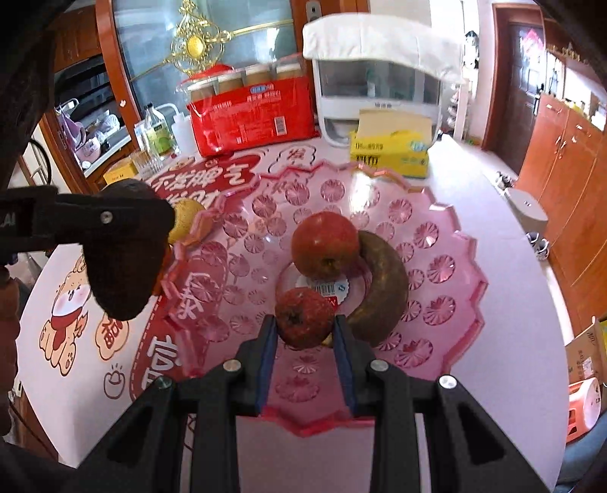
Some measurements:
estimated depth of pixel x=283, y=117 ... 44 centimeters
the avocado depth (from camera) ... 9 centimeters
